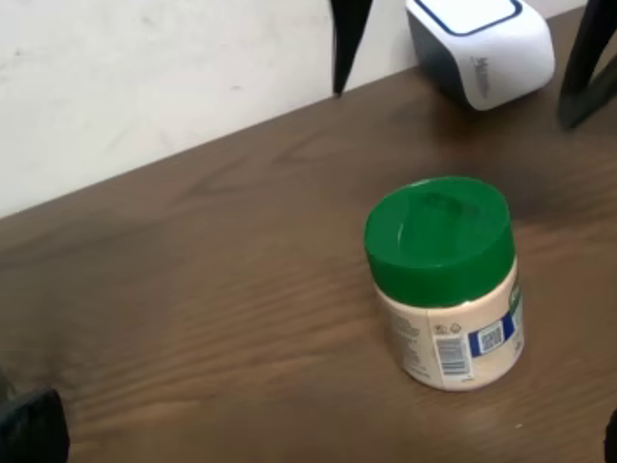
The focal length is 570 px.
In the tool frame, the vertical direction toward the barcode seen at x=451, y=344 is down.
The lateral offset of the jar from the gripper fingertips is 46 mm to the right.
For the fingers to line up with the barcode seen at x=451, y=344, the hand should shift 54 mm to the right.
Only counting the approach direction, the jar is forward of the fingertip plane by 144 mm.
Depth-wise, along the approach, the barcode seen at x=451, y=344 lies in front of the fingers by 135 mm.
